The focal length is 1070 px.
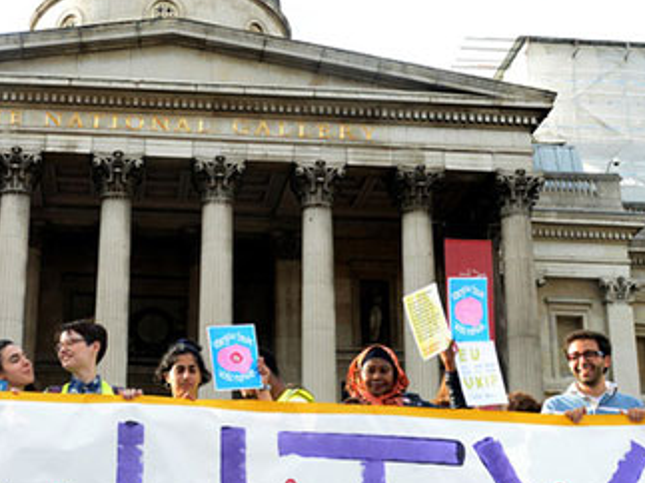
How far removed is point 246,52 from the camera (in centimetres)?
2669

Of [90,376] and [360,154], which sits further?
[360,154]

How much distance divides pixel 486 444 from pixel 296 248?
77.8 feet

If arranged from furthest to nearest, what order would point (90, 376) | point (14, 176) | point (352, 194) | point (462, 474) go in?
point (352, 194) > point (14, 176) > point (90, 376) > point (462, 474)

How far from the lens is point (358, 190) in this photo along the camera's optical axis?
28397mm

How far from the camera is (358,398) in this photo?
6.95m

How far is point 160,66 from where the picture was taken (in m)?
26.3

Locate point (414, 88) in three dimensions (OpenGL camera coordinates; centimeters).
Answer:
(217, 374, -2729)

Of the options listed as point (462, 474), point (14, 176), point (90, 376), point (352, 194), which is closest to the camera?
point (462, 474)

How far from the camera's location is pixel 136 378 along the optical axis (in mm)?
28139

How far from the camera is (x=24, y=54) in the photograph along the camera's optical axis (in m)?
25.4

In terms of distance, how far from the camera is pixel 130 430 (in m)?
5.23

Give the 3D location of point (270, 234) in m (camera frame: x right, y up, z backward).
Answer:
(-1.47, 0.19, -29.63)

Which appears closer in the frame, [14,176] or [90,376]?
[90,376]

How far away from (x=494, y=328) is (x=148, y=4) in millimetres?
16180

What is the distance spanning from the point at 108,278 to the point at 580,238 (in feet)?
51.0

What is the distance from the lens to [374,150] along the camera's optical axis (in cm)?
2649

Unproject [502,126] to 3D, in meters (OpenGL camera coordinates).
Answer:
(4.26, 2.77, -27.29)

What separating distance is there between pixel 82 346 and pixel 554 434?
9.42 feet

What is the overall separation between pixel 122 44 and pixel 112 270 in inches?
231

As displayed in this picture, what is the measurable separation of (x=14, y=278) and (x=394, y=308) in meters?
10.8

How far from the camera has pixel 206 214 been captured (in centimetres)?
2521

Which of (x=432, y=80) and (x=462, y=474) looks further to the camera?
(x=432, y=80)
